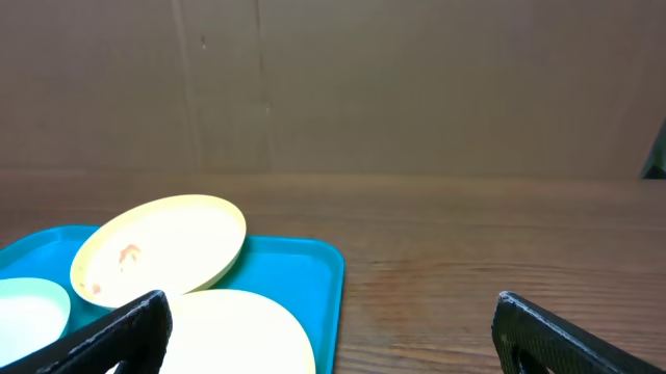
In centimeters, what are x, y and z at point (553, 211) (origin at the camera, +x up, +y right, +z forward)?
(-3.8, 32.8, 49.2)

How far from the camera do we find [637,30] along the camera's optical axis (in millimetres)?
490

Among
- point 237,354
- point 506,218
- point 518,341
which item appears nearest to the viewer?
point 518,341

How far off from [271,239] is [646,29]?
2.011ft

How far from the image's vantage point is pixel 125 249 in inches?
15.96

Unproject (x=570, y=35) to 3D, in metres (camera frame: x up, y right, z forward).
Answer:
(0.226, 0.362, 0.502)

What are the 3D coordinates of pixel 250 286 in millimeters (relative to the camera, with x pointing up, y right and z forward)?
(-108, -86, 362)

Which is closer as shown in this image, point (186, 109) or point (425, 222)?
point (425, 222)

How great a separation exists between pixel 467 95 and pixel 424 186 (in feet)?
0.55

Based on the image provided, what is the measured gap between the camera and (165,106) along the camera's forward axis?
2.029 ft

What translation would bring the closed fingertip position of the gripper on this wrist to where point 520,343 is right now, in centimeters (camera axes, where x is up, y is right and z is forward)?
(-0.4, 4.7, -1.3)

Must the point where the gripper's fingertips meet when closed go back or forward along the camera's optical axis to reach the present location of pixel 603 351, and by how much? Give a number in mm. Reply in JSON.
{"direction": "back", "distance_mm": 34}

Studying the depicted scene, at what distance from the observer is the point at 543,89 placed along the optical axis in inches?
21.23

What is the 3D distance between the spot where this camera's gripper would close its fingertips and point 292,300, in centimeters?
26.3

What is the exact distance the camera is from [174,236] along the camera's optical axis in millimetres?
435

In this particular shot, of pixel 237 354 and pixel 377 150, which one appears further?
pixel 377 150

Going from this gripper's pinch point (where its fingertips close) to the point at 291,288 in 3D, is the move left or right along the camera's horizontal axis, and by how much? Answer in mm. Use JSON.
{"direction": "left", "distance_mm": 40}

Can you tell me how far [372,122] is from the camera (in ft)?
1.95

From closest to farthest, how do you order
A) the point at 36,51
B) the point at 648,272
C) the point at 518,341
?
the point at 518,341, the point at 648,272, the point at 36,51

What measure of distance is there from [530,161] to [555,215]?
0.14m

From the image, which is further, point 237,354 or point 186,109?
point 186,109

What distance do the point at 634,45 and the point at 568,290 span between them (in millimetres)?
407

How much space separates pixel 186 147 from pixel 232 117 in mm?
115

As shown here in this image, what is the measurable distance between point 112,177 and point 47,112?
180 millimetres

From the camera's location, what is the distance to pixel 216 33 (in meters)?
0.56

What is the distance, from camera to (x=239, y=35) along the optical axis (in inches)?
21.84

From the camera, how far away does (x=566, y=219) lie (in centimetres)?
47.1
